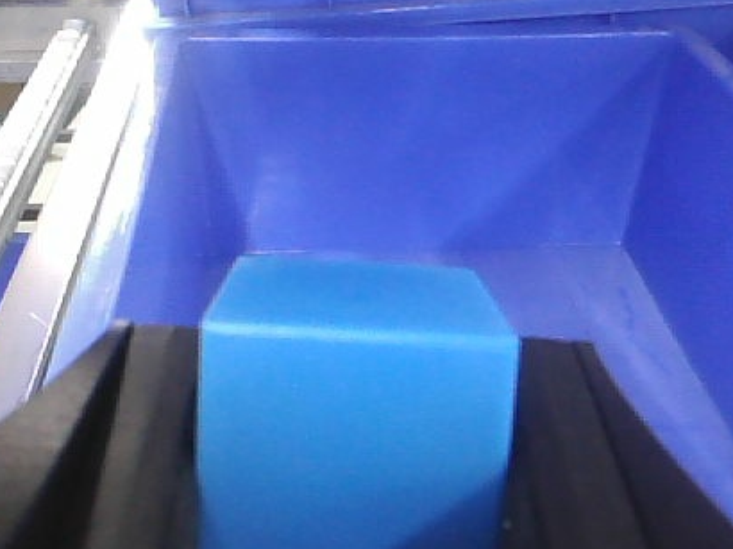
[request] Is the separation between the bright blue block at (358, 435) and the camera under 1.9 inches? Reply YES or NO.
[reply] NO
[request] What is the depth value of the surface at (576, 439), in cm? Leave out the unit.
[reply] 9.5
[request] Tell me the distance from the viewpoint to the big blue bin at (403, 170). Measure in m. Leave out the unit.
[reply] 0.599
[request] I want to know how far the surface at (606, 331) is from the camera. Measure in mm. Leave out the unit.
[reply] 582
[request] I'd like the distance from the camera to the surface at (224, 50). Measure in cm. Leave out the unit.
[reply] 54.3
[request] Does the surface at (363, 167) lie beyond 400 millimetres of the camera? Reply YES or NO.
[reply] YES
